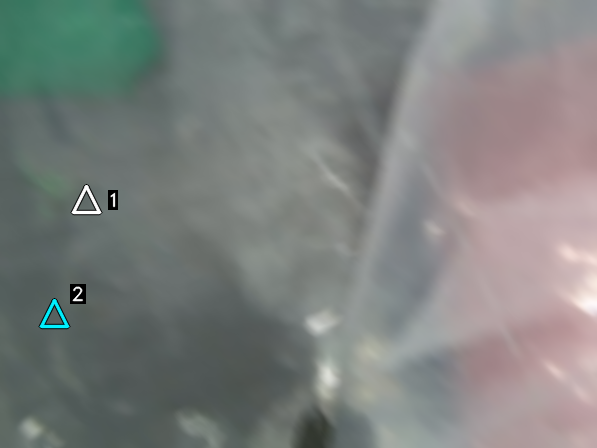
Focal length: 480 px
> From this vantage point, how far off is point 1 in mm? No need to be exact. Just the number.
92
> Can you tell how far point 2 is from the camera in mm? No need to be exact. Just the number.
96
